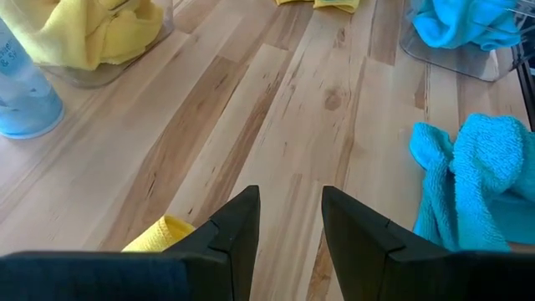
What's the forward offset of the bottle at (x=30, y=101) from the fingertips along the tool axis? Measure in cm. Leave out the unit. 13.0
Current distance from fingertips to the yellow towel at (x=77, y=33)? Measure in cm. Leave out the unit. 27.7
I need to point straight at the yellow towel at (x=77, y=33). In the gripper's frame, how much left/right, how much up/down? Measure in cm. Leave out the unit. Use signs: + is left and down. (+19.4, -7.5)
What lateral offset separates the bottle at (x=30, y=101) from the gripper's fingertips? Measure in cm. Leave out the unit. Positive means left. +21.2
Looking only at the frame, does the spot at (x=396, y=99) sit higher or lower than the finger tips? higher
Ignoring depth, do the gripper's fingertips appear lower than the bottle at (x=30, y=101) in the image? yes
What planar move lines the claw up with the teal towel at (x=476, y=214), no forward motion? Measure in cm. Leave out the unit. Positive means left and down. (-14.9, +5.9)
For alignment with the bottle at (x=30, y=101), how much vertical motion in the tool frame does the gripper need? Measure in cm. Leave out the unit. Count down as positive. -1.9
